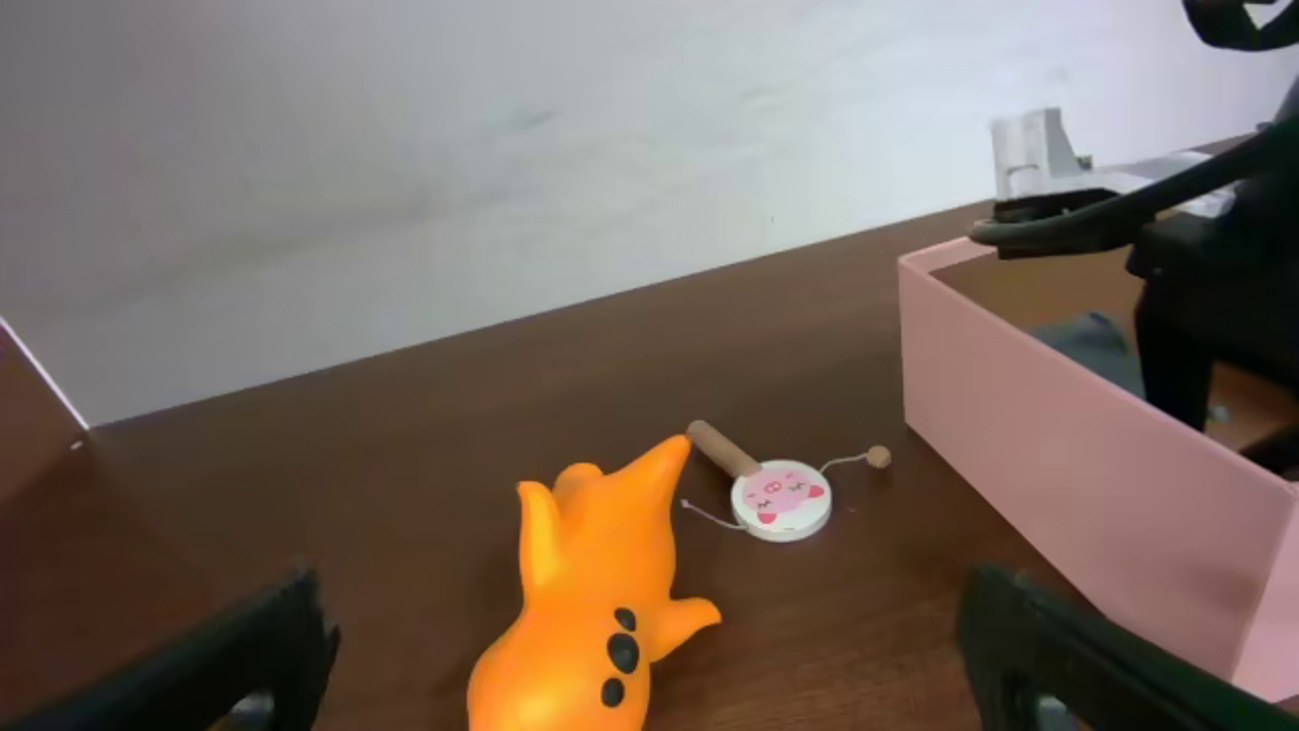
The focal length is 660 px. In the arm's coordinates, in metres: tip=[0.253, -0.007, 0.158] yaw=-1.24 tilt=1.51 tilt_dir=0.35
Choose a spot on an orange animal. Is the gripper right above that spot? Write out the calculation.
Orange animal: at (561, 673)
Going straight down, the gripper lands: below the picture
Error right in the picture: about -0.053 m
Error up in the picture: about 0.069 m
Picture right, in the arm's axes = (cos(yaw), sin(yaw)) = (cos(-1.24), sin(-1.24)) = (0.325, -0.946)
Picture up, in the arm's axes = (-sin(yaw), cos(yaw)) = (0.946, 0.325)
Move = error right * picture right + error up * picture up = -0.053 * (0.325, -0.946) + 0.069 * (0.946, 0.325) = (0.048, 0.073) m
New position = tip + move = (0.253, -0.007) + (0.048, 0.073) = (0.301, 0.066) m
Distance to move = sqrt(0.048^2 + 0.073^2) = 0.087 m
Lined up (within 0.02 m)? 0.087 >= 0.02, so no
